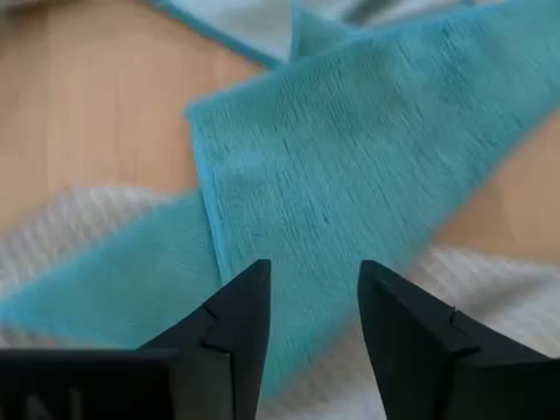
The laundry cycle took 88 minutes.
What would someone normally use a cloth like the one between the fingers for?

A cloth like that is normally used for wiping or drying things.

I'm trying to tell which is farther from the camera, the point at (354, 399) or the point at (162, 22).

point at (162, 22)

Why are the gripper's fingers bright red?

They aren't red; the gripper's fingers are black.

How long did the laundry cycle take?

The laundry cycle took 88 minutes.

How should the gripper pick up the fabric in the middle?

Pinch a fold and lift gently.

